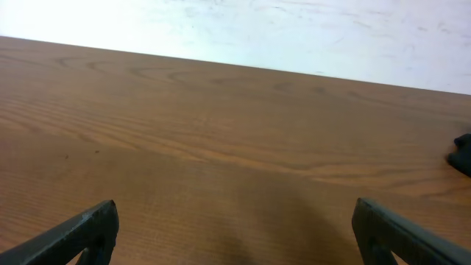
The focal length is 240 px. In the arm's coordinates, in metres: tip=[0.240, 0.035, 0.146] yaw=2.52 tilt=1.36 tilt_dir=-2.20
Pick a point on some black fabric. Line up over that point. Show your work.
Black fabric: at (458, 158)
Where the gripper would land: below the image
Error right in the image ≈ 0.343 m
Error up in the image ≈ 0.210 m
Image right, in the arm's axes = (cos(yaw), sin(yaw)) = (cos(2.52), sin(2.52)) = (-0.813, 0.582)
Image up, in the arm's axes = (-sin(yaw), cos(yaw)) = (-0.582, -0.813)
Move = error right · image right + error up · image up = 0.343 · (-0.813, 0.582) + 0.210 · (-0.582, -0.813) = (-0.401, 0.029) m
Target = tip + move = (0.240, 0.035) + (-0.401, 0.029) = (-0.161, 0.064) m
Length of the move = √((-0.401)² + 0.029²) = 0.402 m
Lined up to begin with (within 0.02 m)? 0.402 ≥ 0.02, so no
